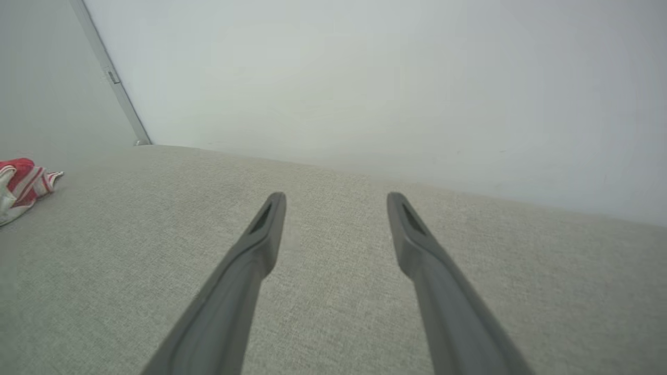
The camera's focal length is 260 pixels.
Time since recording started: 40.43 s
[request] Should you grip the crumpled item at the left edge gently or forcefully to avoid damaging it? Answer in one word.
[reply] Gently
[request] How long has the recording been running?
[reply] 40.43 seconds
[request] Give me the range from the camera to point (79, 127). A rough figure will do. Use a full sentence.
[reply] From where the picture was taken, point (79, 127) is about 70 cm away.
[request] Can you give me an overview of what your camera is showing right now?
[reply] I see a mostly bare, greyish textured surface with pale, plain walls or panels behind it and to the left. My two gripper fingers reach in from the bottom of the view with nothing between them. A crumpled red and white item that looks like cloth is partly visible at the left edge.
[request] distance from camera to the pale wall at (364, 77)? A rough figure will do. Use a full sentence.
[reply] In this image, the depth of the pale wall at (364, 77) is roughly 47 cm.
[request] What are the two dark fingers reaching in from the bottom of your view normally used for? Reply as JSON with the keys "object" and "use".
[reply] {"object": "gripper fingers", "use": "grasping and holding objects"}
